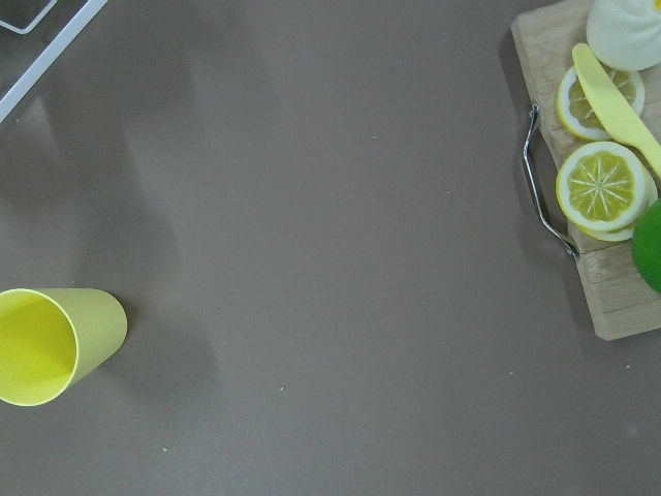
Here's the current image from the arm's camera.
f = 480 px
Estimate the distance between the camera and the point at (223, 288).
~379mm
what is distance of the yellow plastic cup at (62, 342) to the camera
~379mm
So how far away from us is the point at (387, 372) in this picture?
~369mm
